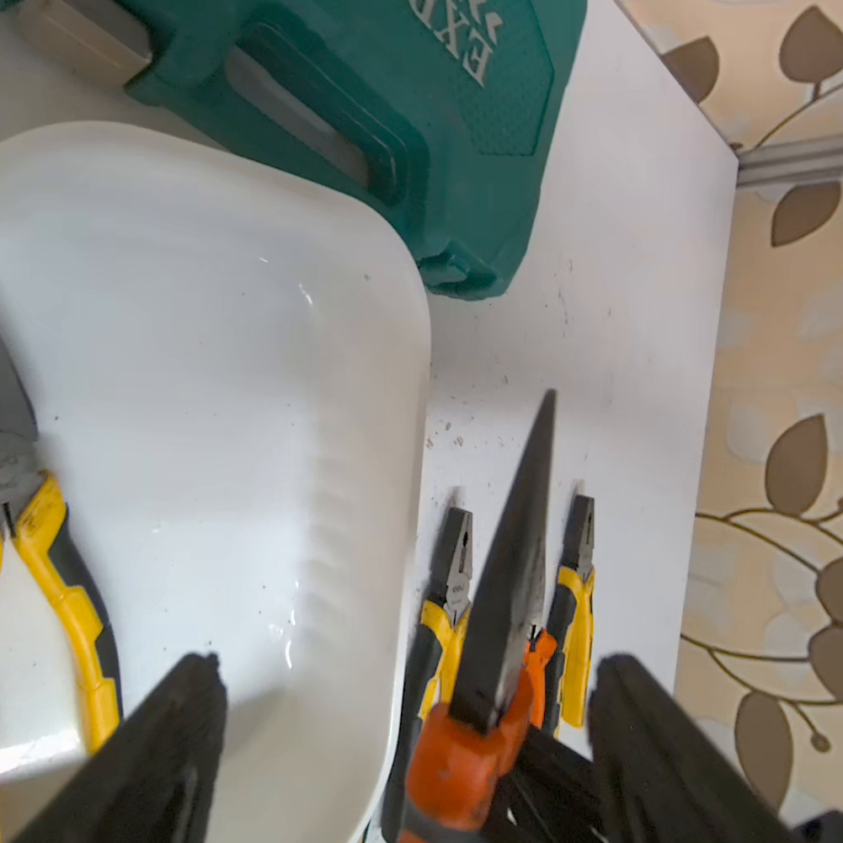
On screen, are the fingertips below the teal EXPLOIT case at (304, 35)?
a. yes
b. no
a
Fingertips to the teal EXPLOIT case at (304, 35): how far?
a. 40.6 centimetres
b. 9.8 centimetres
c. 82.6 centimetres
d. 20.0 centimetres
d
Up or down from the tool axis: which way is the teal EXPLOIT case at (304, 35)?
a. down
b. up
b
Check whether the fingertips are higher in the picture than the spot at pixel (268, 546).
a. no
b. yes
a
